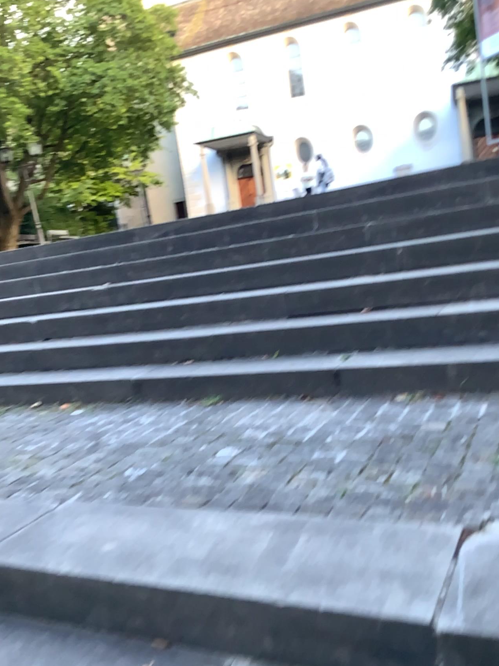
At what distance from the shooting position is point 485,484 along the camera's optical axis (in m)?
1.69

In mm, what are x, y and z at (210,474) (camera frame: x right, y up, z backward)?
(-129, -471, -2078)

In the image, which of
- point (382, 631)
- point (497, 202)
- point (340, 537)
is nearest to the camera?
point (382, 631)

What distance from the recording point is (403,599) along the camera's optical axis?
1205mm

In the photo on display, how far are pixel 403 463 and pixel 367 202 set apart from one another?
2810 mm

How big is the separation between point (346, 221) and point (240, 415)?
1923mm

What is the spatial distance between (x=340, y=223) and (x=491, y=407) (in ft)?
7.28

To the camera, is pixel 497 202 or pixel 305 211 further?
pixel 305 211

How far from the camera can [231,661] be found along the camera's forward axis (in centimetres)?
130

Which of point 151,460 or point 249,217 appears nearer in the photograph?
point 151,460

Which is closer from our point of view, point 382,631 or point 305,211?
point 382,631

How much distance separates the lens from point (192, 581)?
1.39 m

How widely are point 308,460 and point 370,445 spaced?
0.23 m

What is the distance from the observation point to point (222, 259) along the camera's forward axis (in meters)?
4.30

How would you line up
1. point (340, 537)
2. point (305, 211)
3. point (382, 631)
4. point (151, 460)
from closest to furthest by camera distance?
point (382, 631)
point (340, 537)
point (151, 460)
point (305, 211)

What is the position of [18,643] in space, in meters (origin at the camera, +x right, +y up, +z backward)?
(-0.56, -0.75, -1.52)

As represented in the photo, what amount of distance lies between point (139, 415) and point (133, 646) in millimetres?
1775

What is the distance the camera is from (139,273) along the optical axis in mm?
4615

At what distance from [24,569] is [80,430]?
1416 mm

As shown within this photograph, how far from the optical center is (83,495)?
205 centimetres

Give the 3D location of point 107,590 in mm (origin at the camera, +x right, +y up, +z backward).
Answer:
(-325, -588, -1436)

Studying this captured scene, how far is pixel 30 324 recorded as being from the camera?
451cm

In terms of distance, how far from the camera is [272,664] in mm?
1259
